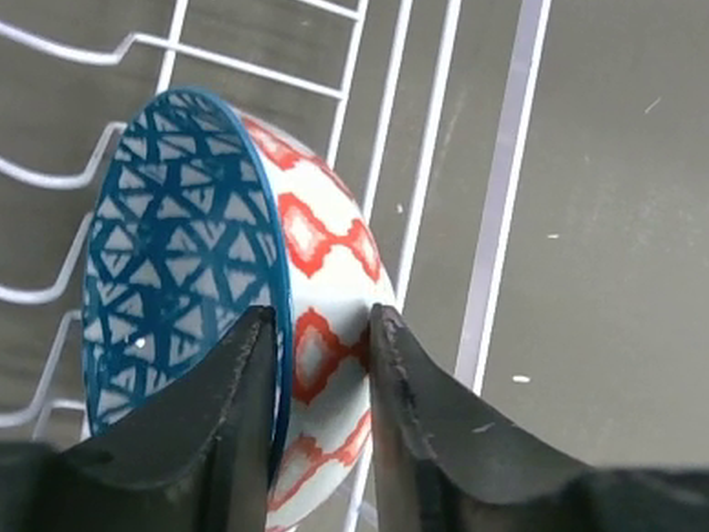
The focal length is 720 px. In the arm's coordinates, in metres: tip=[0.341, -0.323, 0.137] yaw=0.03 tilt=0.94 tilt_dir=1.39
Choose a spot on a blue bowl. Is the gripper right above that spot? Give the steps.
Blue bowl: at (187, 251)
Going straight down, the gripper lands at: (320, 325)
Gap right in the picture ≈ -0.022 m
Gap up in the picture ≈ 0.017 m
Picture right, in the arm's axes = (cos(yaw), sin(yaw)) = (cos(0.03), sin(0.03)) = (1.000, 0.030)
Picture up, in the arm's axes = (-sin(yaw), cos(yaw)) = (-0.030, 1.000)
Move = gap right × picture right + gap up × picture up = -0.022 × (1.000, 0.030) + 0.017 × (-0.030, 1.000) = (-0.023, 0.016) m
New position = tip + move = (0.341, -0.323) + (-0.023, 0.016) = (0.318, -0.307) m
Length of the move = √((-0.023)² + 0.016²) = 0.028 m
Lined up (within 0.02 m)? 0.028 ≥ 0.02, so no
